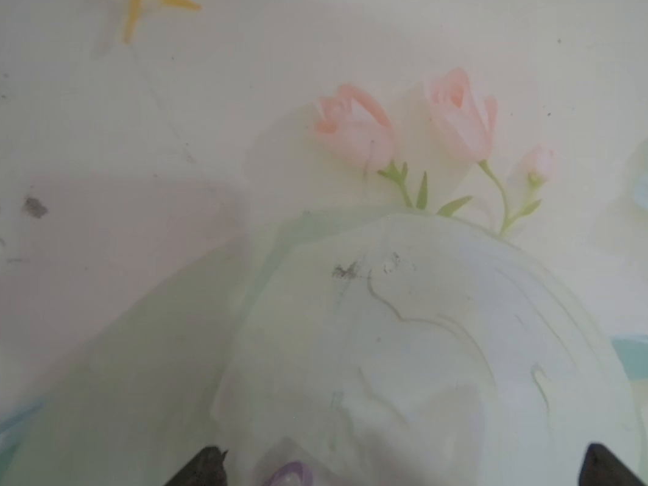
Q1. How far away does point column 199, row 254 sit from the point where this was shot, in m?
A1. Estimated at 0.127 m.

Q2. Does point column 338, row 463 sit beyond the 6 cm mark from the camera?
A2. Yes

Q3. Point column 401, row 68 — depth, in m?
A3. Around 0.136 m.

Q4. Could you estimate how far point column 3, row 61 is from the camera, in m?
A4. 0.131 m, roughly.

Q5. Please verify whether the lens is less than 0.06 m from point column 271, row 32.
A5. No

